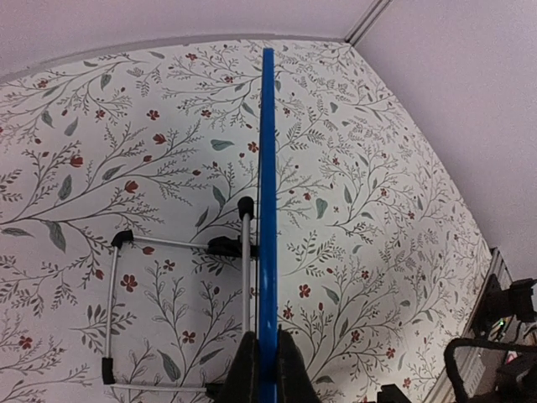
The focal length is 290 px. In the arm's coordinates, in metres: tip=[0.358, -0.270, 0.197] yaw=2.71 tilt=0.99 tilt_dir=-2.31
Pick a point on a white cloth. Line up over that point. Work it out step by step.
White cloth: pixel (67, 169)
Going straight down, the gripper lands at: (182, 334)
Offset right in the picture ≈ -0.154 m
Offset up in the picture ≈ 0.154 m
Picture right, in the arm's axes = (cos(yaw), sin(yaw)) = (cos(2.71), sin(2.71)) = (-0.908, 0.418)
Picture up, in the arm's axes = (-sin(yaw), cos(yaw)) = (-0.418, -0.908)
Move = offset right × picture right + offset up × picture up = -0.154 × (-0.908, 0.418) + 0.154 × (-0.418, -0.908) = (0.075, -0.204) m
Goal = tip + move = (0.358, -0.270) + (0.075, -0.204) = (0.433, -0.474) m
Distance to move = √(0.075² + (-0.204)²) = 0.217 m
Lined up before the move (within 0.02 m)? 0.217 ≥ 0.02, so no
